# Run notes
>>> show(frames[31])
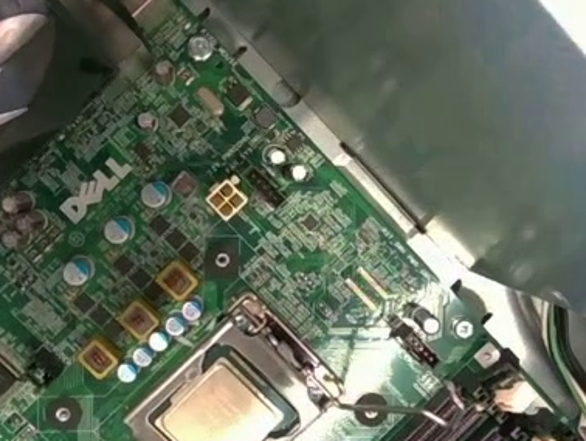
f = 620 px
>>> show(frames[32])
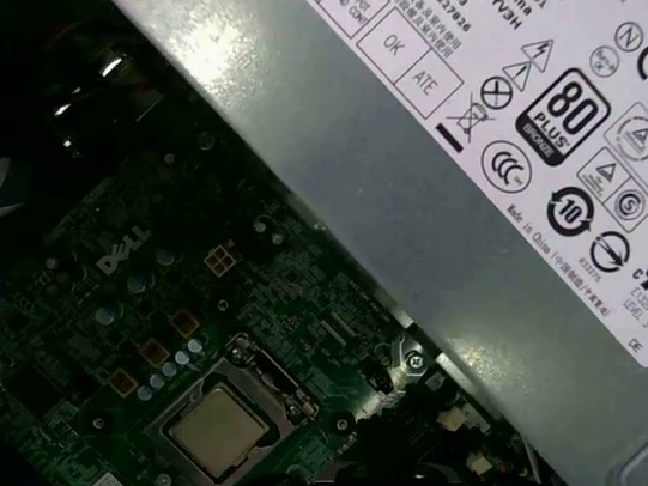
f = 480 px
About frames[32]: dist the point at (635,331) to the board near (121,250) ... 7.6 in
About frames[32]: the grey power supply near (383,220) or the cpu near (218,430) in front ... the grey power supply
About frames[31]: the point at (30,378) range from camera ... 8.0 in
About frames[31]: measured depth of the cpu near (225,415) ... 8.1 in
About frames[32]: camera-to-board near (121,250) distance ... 8.1 in
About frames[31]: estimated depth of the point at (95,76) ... 5.5 in
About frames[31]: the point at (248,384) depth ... 8.2 in
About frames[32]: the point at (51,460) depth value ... 8.4 in
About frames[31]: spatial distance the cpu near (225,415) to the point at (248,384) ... 0.5 in
